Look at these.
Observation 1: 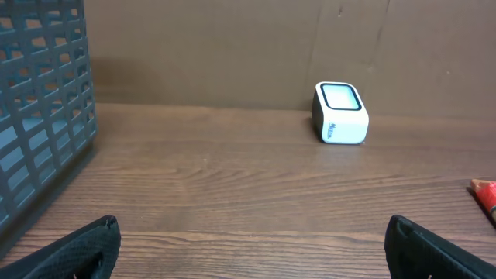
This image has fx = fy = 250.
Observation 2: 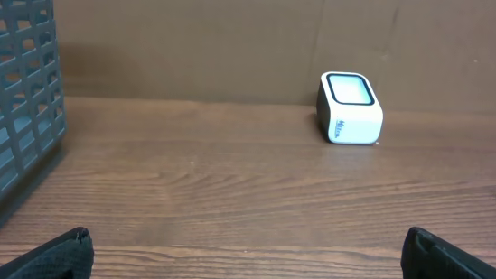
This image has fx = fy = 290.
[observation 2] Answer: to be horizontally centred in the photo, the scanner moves left.
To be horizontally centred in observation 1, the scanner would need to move left.
